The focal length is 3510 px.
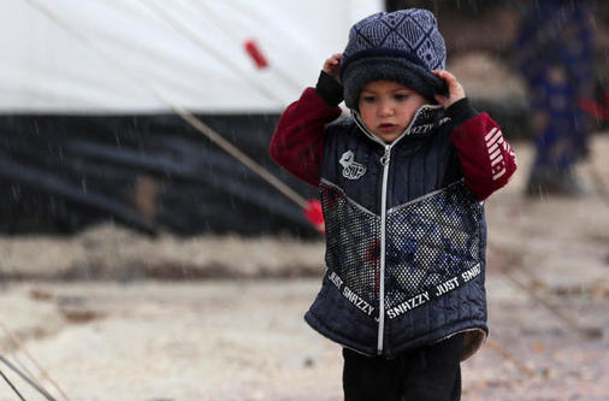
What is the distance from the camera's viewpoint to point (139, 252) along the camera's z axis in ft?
71.5

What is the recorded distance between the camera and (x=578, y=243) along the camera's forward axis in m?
26.0

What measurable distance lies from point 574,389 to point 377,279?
5829mm

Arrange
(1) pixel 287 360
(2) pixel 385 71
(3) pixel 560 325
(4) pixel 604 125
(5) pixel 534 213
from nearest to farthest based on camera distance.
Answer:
(2) pixel 385 71 < (1) pixel 287 360 < (3) pixel 560 325 < (5) pixel 534 213 < (4) pixel 604 125

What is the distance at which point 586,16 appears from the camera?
29930 millimetres

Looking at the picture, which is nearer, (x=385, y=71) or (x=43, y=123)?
(x=385, y=71)

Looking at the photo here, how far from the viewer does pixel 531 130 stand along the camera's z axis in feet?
113

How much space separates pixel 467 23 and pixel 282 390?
27538 millimetres

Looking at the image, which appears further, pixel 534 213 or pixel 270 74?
pixel 534 213

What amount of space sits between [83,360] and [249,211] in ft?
24.1

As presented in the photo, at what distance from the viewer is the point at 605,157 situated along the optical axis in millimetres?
37286

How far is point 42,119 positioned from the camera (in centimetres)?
2112

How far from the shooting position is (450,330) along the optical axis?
8.27 meters

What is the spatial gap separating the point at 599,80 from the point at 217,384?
25334mm

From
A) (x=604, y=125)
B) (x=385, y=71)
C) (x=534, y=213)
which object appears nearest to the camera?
(x=385, y=71)

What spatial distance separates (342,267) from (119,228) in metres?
13.8

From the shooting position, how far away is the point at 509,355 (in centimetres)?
1481

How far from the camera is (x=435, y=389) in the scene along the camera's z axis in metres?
8.30

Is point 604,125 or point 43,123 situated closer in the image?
point 43,123

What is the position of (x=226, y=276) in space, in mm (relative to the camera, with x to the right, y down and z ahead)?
(-471, 460, 21342)

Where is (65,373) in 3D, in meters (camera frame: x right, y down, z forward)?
(-0.98, 0.71, 14.43)

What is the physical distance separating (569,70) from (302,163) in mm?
21434

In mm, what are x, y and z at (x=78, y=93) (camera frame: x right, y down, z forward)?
(-1339, -635, 20912)
